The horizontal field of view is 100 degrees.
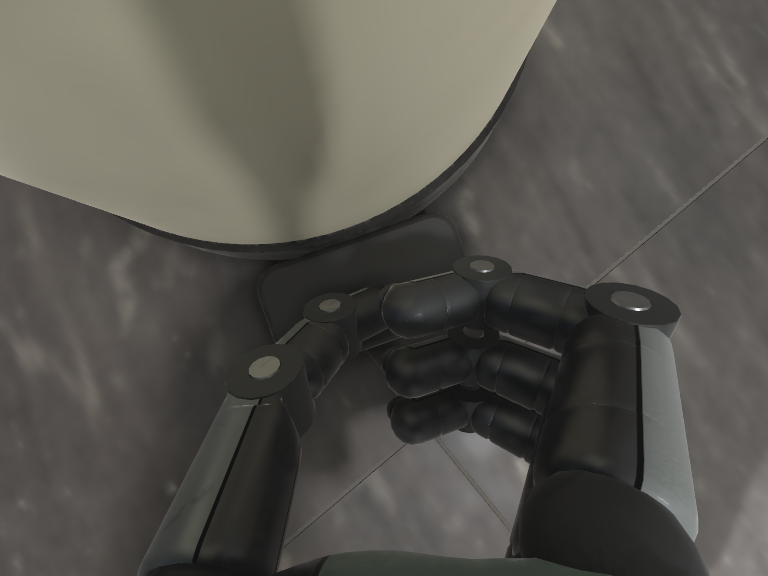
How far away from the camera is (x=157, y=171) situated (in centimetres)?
6.4

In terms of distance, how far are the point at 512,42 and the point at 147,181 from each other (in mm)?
89

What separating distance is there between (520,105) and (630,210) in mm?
76

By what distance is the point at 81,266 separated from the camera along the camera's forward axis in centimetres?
16.3

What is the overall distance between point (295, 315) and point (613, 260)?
156mm

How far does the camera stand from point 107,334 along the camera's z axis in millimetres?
161

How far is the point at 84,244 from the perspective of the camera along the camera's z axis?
164 mm

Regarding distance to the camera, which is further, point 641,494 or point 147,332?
point 147,332

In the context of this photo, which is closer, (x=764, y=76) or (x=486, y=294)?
(x=486, y=294)

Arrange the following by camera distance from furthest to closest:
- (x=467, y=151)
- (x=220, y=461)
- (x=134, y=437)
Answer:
(x=134, y=437) → (x=467, y=151) → (x=220, y=461)

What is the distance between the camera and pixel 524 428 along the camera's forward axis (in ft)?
0.32

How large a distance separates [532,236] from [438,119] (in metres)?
0.10

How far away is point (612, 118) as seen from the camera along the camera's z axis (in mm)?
164

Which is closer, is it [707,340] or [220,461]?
[220,461]

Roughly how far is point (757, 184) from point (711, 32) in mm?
82

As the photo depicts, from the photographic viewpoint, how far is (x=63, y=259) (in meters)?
0.16

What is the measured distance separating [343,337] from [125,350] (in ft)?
0.41

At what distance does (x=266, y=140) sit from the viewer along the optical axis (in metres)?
0.06

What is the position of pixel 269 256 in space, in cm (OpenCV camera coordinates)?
(-5.3, -1.4, 14.8)

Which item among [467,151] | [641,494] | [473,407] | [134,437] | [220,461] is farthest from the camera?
[134,437]

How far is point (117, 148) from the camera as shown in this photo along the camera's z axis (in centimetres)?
5.5

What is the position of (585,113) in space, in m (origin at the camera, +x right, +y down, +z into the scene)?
(0.103, -0.089, 0.164)

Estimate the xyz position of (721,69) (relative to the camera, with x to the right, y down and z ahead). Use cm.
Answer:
(17.2, -11.1, 16.4)
